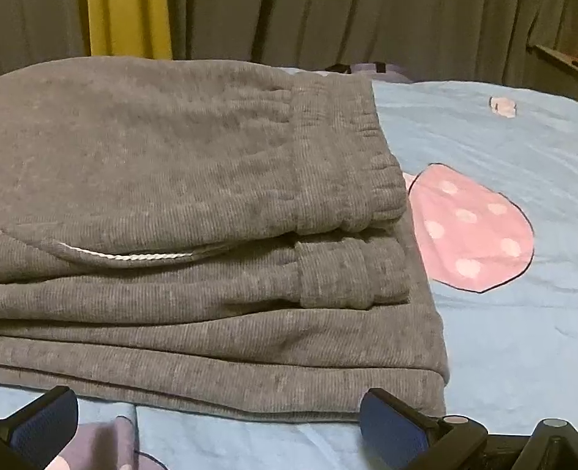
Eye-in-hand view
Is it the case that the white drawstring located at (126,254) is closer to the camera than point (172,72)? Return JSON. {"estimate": true}
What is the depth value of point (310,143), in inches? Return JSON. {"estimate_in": 8.8}
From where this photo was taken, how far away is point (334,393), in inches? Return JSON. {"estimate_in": 6.8}
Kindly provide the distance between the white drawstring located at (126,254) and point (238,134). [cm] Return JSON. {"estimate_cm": 11.3}
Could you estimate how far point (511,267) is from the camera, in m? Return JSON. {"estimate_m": 0.276}
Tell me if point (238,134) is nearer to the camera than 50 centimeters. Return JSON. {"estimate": true}
